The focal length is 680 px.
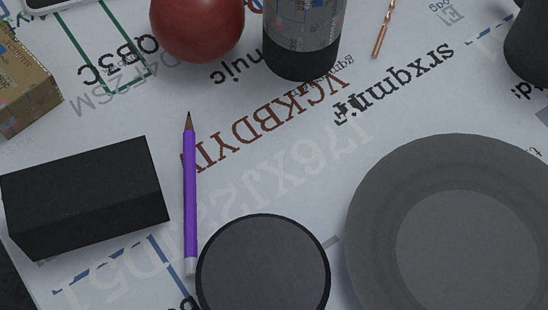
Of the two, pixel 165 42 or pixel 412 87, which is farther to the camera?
pixel 412 87

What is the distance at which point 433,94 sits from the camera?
0.523m

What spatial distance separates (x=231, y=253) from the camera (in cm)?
42.5

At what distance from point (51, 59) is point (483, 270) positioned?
1.173ft

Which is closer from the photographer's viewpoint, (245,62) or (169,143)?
(169,143)

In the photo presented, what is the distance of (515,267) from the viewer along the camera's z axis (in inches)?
18.00

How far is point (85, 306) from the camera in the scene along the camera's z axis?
1.452 feet

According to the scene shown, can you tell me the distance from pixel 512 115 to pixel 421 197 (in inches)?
4.16

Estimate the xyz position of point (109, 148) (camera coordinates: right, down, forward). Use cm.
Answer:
(-10.6, -0.4, 43.7)

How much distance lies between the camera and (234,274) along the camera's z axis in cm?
41.8

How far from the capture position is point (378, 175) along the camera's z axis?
0.471m

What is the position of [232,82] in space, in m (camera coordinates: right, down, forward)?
(-0.032, -0.056, 0.524)

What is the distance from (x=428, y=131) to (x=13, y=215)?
0.972 ft

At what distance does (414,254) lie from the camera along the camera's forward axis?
46.0cm

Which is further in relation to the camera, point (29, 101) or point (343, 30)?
point (343, 30)

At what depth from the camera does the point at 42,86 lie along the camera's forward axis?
48.1cm

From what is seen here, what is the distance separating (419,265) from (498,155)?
0.100 m
